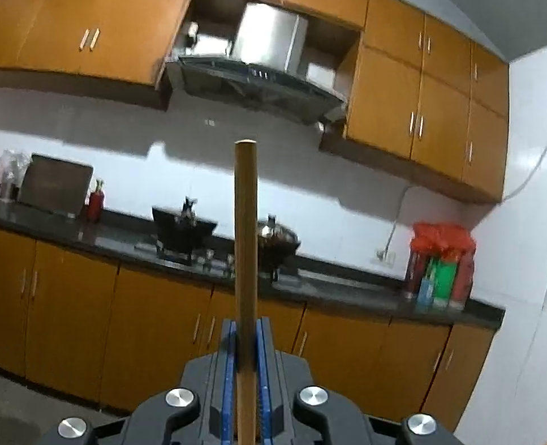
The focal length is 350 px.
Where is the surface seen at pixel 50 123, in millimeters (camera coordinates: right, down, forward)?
(-1288, -601, 1686)

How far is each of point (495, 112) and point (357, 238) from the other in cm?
123.4

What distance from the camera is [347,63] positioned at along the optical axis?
1.786 metres

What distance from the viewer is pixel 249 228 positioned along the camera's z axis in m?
0.100

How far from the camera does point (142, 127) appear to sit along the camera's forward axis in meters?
1.796

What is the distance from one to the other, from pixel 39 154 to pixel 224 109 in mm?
1117

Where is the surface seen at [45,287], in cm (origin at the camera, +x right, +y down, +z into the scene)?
(-92.6, 25.6, 118.7)

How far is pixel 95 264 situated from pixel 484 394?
207.7cm

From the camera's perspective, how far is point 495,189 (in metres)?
1.818

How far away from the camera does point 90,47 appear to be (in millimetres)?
1375

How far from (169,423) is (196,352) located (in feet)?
4.498

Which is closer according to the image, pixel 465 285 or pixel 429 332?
pixel 429 332

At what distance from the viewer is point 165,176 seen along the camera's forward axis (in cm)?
182.4

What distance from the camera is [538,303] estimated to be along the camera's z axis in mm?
1380

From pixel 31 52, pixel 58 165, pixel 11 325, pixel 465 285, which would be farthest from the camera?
pixel 465 285

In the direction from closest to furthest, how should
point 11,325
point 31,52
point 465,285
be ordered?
point 11,325, point 31,52, point 465,285

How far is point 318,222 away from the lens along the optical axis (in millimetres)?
1990

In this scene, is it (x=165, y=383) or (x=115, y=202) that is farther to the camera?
(x=115, y=202)

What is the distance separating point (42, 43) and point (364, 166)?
1.935 m

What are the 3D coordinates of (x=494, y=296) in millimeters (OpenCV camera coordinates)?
(1306, 410, 1724)

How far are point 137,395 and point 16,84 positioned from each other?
187.1 cm

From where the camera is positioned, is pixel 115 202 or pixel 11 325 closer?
pixel 11 325

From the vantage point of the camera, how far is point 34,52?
4.320ft
